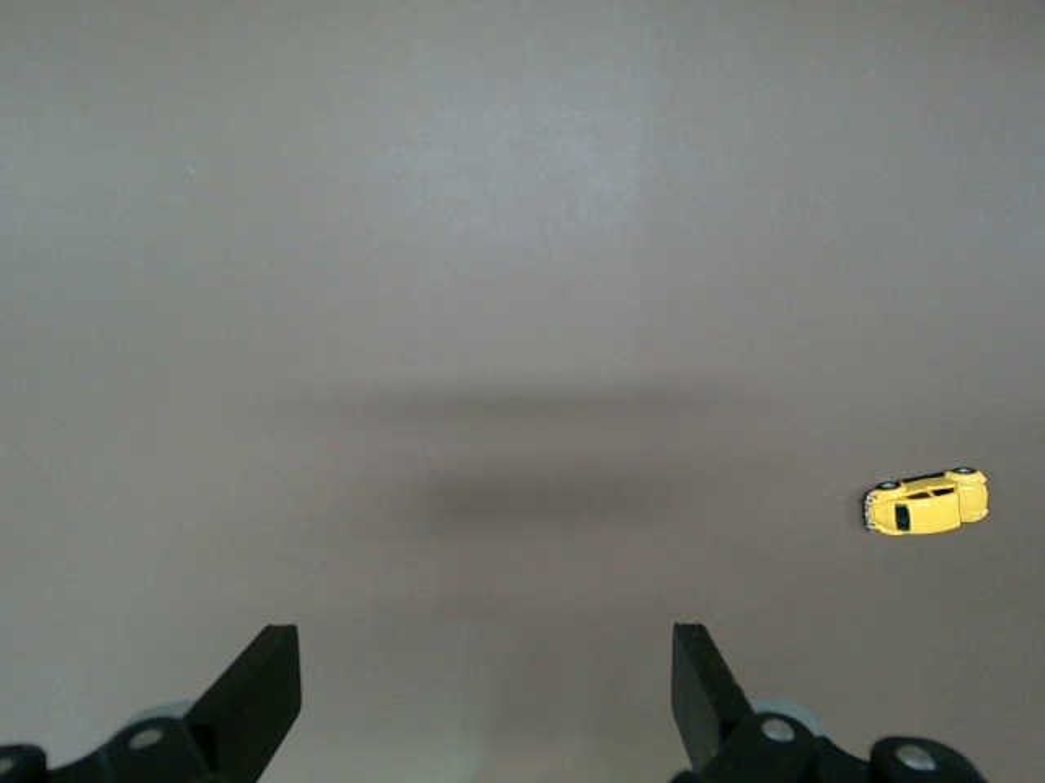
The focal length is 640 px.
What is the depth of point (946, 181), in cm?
52.3
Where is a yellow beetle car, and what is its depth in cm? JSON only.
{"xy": [938, 501], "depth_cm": 55.0}
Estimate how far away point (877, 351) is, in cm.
55.4
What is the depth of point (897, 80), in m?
0.51
